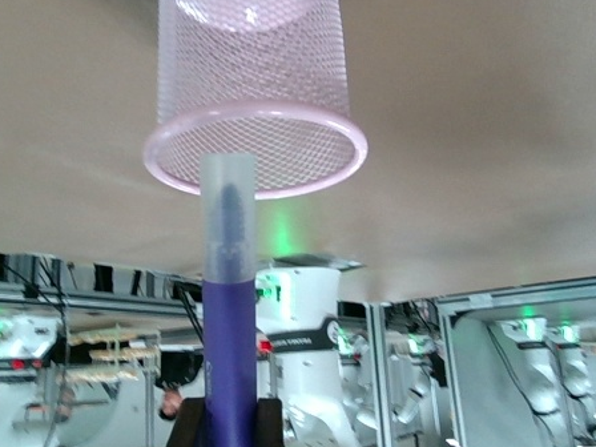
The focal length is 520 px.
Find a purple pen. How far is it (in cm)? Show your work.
Pixel: (228, 349)
Edges: (205, 350), (256, 349)
Span in the image = √((256 - 205)² + (350 - 349)²) = 51 px
Physical span ≈ 1.5 cm
Distance = focal length · physical span / span in the image = 520 · 1.5 / 51 = 15.3 cm
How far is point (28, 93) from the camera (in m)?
0.325
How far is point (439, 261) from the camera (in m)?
0.958
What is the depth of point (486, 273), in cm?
110.4
